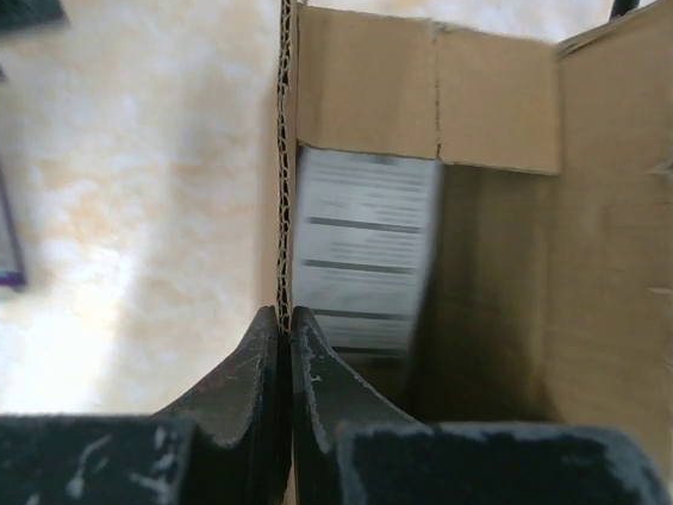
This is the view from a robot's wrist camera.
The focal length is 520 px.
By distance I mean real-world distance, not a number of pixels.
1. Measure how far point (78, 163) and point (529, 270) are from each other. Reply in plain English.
Just about 35.0 cm.
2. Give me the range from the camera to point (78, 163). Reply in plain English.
Roughly 39.6 cm from the viewpoint.
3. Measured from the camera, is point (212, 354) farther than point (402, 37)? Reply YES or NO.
YES
